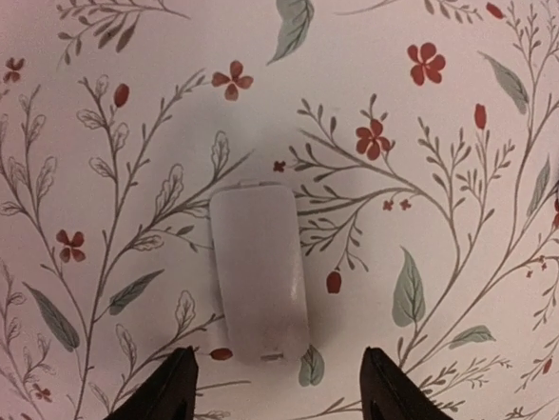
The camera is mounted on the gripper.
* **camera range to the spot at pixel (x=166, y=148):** 10.0 cm
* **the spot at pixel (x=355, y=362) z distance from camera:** 11.5 cm
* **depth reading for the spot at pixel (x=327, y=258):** 10.8 cm
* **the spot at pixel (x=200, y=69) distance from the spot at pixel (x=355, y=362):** 12.0 cm
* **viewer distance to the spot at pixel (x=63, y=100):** 9.5 cm
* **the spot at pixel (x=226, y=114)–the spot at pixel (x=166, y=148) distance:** 2.2 cm
